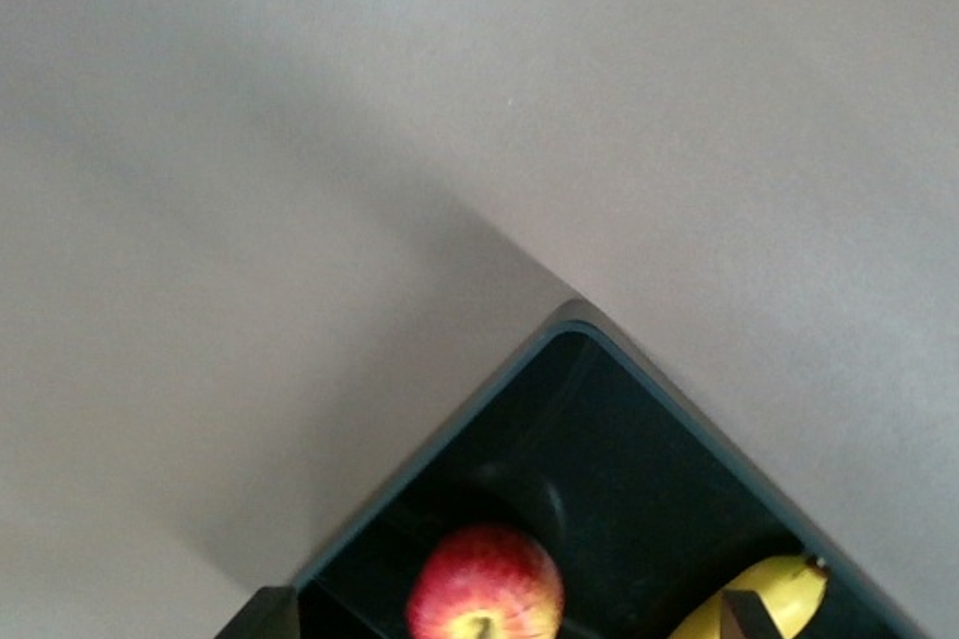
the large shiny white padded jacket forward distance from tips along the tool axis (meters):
Can't see any large shiny white padded jacket
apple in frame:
True
